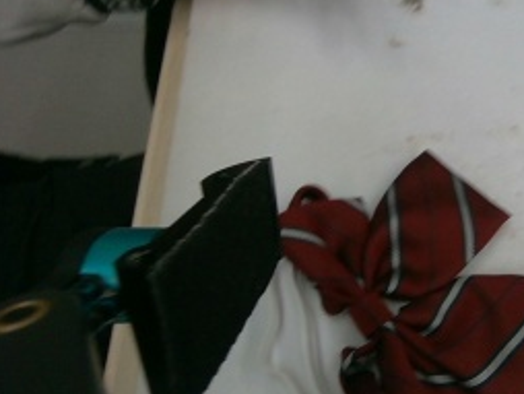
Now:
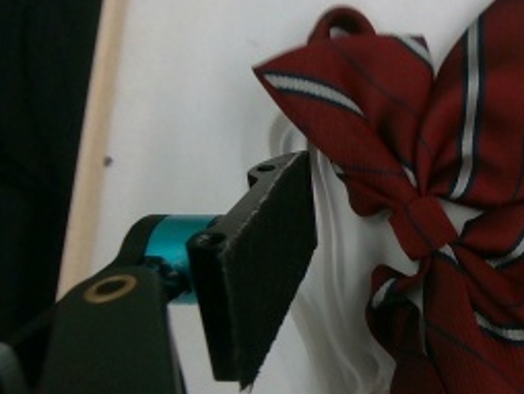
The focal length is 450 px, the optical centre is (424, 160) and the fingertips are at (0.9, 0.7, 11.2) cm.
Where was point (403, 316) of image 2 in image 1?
[365, 382]
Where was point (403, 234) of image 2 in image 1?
[359, 319]
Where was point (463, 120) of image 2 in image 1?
[390, 245]
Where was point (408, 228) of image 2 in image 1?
[362, 314]
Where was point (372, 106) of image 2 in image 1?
[332, 242]
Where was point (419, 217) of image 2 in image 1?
[369, 305]
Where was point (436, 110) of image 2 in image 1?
[373, 240]
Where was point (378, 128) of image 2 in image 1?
[338, 255]
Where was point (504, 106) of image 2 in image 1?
[415, 233]
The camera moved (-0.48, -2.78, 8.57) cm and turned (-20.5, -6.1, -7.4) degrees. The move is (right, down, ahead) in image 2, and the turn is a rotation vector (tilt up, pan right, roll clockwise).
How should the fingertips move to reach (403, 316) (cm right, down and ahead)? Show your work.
Match in image 1: (365, 382)
Lens distortion: small
Corrected for the turn = (365, 382) rotated by (20.5, 6.1, 7.4) degrees = (402, 199)
Disparity in y = 199 − 316 = -117 px
Pixels from centre = 199 − 160 = 39 px
Depth = (focal length × move down − pixels from centre × move ahead) ÷ disparity = (450 × (-2.78) − 39 × 8.57) ÷ (-117) = (-1251 − 334.23) ÷ (-117) = -1585.23 ÷ (-117) = 13.5 cm
Right of the camera = (x − centre x) × depth ÷ focal length = (403 − 424) × 13.5 ÷ 450 = -0.6 cm
Down from the camera = (y − centre y) × depth ÷ focal length = (316 − 160) × 13.5 ÷ 450 = 4.7 cm
Offset = (right, down, depth) − fingertips = (-0.6, 4.7, 13.5) − (0.9, 0.7, 11.2) = (-1.5, 4.0, 2.3) cm
Is that point where the fingertips would close? no
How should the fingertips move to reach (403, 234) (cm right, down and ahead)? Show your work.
Match in image 1: (359, 319)
Lens distortion: small
Corrected for the turn = (359, 319) rotated by (20.5, 6.1, 7.4) degrees = (401, 145)
Disparity in y = 145 − 234 = -89 px
Pixels from centre = 145 − 160 = -15 px
Depth = (focal length × move down − pixels from centre × move ahead) ÷ disparity = (450 × (-2.78) − (-15) × 8.57) ÷ (-89) = (-1251 − (-128.55)) ÷ (-89) = -1122.45 ÷ (-89) = 12.6 cm
Right of the camera = (x − centre x) × depth ÷ focal length = (403 − 424) × 12.6 ÷ 450 = -0.6 cm
Down from the camera = (y − centre y) × depth ÷ focal length = (234 − 160) × 12.6 ÷ 450 = 2.1 cm
Offset = (right, down, depth) − fingertips = (-0.6, 2.1, 12.6) − (0.9, 0.7, 11.2) = (-1.5, 1.4, 1.4) cm
Is that point where the fingertips would close? maybe
